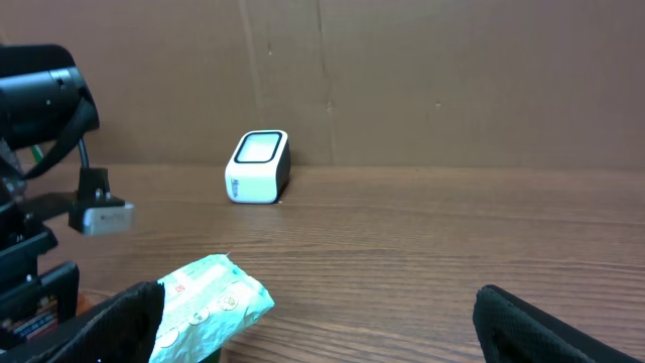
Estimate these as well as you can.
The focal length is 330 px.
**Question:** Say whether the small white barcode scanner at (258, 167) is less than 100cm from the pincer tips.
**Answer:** Yep

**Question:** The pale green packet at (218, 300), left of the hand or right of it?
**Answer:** Left

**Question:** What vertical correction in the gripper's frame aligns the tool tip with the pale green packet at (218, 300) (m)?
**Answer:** 0.084m down

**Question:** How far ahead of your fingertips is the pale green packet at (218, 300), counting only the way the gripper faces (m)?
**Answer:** 0.083m

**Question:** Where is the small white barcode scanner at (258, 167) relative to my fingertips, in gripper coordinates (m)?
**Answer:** 0.100m to the left / 0.127m down / 0.410m forward

